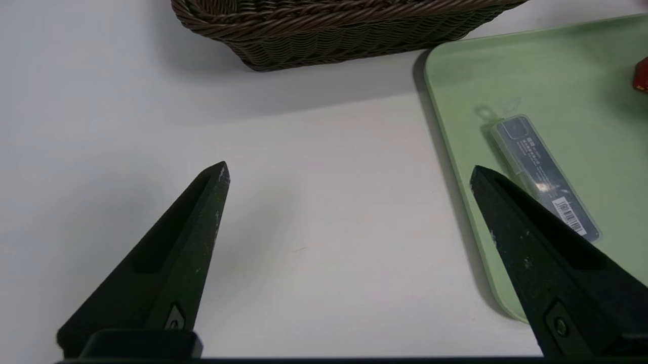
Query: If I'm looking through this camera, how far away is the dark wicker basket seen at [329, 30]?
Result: roughly 24.8 cm
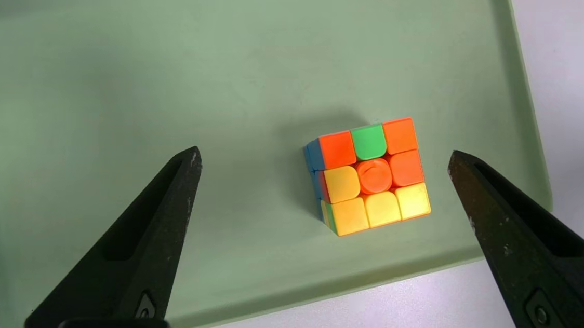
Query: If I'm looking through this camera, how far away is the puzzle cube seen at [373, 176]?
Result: roughly 18.1 cm
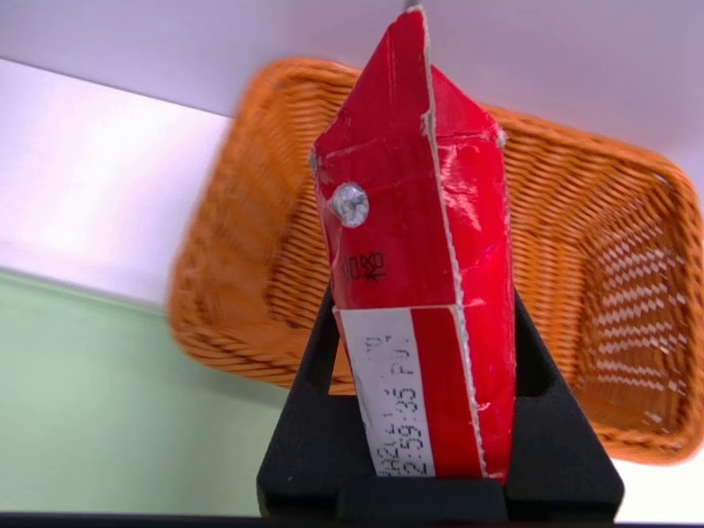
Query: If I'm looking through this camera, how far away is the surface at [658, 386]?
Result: roughly 27.0 cm
